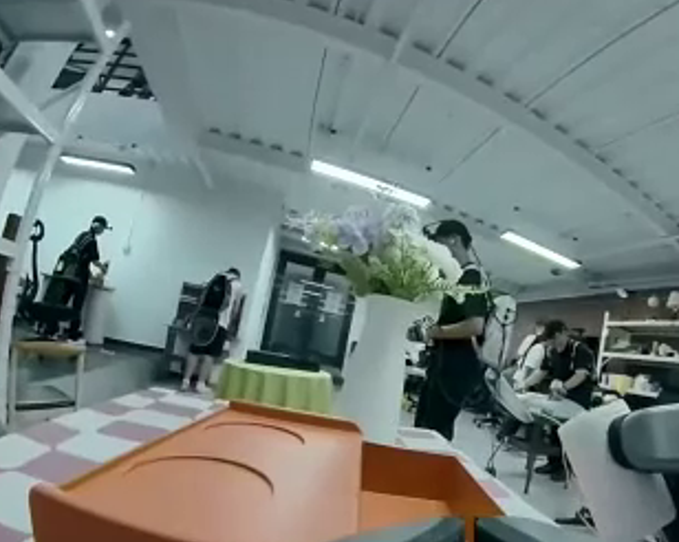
The direct distance between the surface at column 184, row 241 and the surface at column 380, row 399 works out to 4.8 metres.
Looking through the camera, the surface at column 184, row 241 is about 4.7 metres away.
From the camera's viewpoint, the closer of the surface at column 380, row 399 and the surface at column 408, row 69 is the surface at column 380, row 399.
The surface at column 494, row 254 appears at a camera distance of 4.2 metres.
From the look of it, the surface at column 212, row 199 is 4.9 metres from the camera.
The surface at column 239, row 331 sits 4.6 metres from the camera.
Straight-line distance, the surface at column 239, row 331 to the surface at column 494, row 254: 3.6 metres.
The range from the camera to the surface at column 256, row 540 is 0.1 metres.
